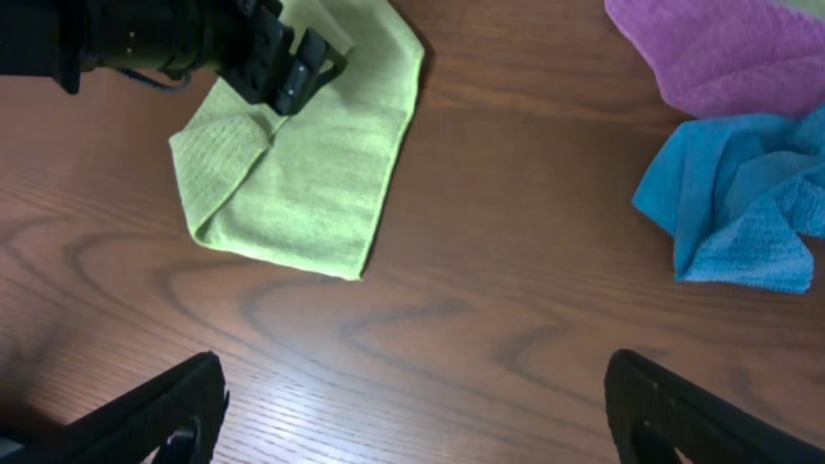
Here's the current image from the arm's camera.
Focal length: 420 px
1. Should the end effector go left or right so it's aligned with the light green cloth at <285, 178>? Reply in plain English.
Relative to the end effector, the light green cloth at <285, 178> falls on the left.
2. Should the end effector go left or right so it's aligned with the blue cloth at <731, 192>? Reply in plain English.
Relative to the end effector, the blue cloth at <731, 192> falls on the right.
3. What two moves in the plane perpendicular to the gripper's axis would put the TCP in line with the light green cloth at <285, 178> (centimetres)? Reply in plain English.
The in-plane displacement from the gripper axis to the light green cloth at <285, 178> amounts to 12.2 centimetres left and 5.2 centimetres down.
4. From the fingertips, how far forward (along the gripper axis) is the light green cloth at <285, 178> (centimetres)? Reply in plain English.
The along-axis distance from the fingertips to the light green cloth at <285, 178> works out to 31.7 centimetres.
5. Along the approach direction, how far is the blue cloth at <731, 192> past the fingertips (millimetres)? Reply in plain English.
Looking down the gripper's axis, the fingertips are behind the blue cloth at <731, 192> by 204 millimetres.
